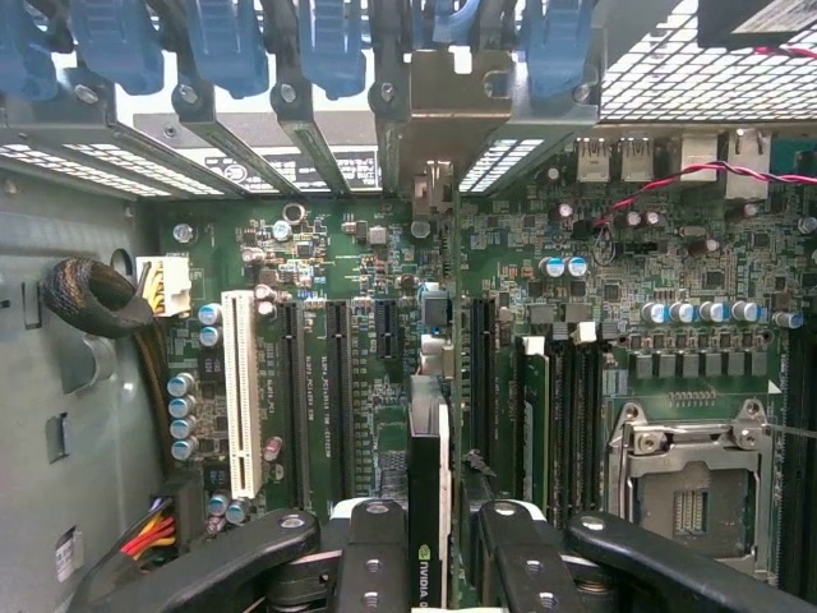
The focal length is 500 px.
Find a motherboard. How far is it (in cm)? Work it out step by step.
Position in the image: (614, 379)
Endpoints: (182, 320), (787, 374)
Size in the image = sqrt((787 - 182)^2 + (374 - 320)^2) = 607 px
True size: about 26.8 cm
Distance from the camera = focal length * true size / size in the image = 500 * 26.8 / 607 = 22.1 cm
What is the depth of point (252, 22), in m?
0.09
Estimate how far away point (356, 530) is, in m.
0.10
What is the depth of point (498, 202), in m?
0.21
